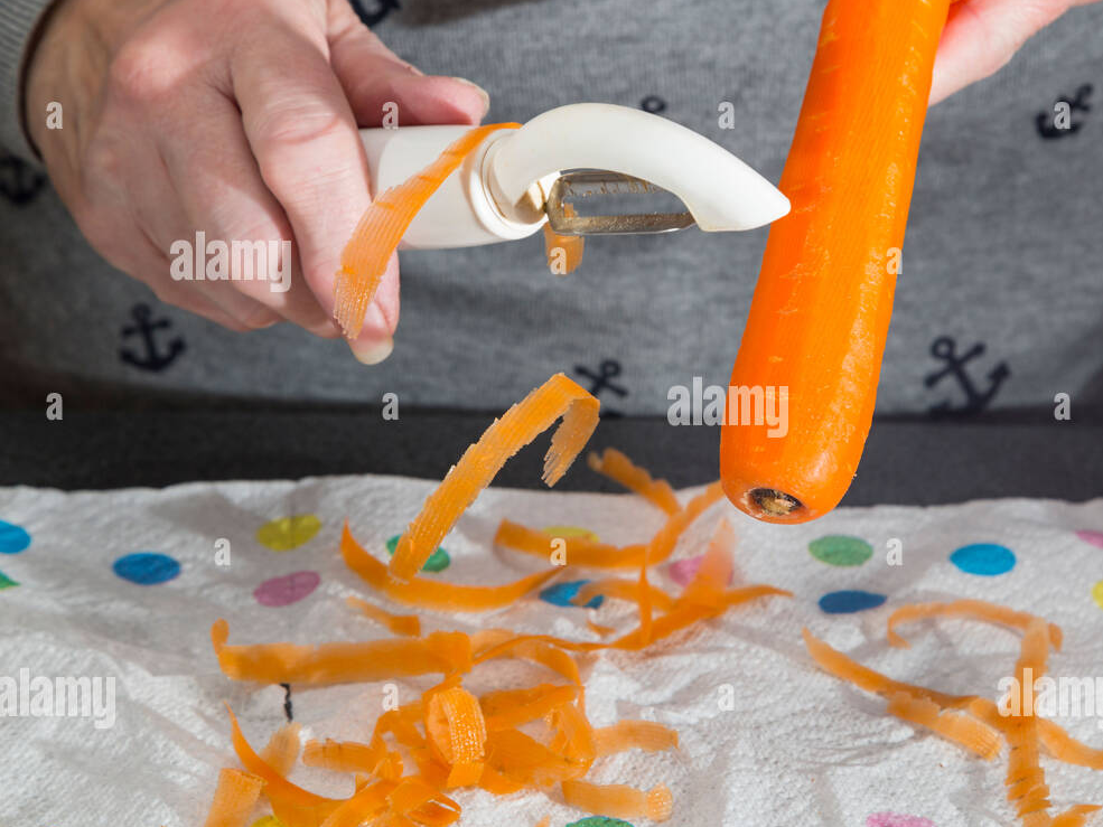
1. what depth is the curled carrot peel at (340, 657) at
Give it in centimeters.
54.4 cm
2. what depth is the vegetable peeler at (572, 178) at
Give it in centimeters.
47.1 cm
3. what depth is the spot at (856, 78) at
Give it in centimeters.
49.3 cm
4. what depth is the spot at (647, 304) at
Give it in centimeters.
70.9 cm
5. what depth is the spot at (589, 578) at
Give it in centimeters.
59.4 cm
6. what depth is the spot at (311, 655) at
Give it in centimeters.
54.4 cm
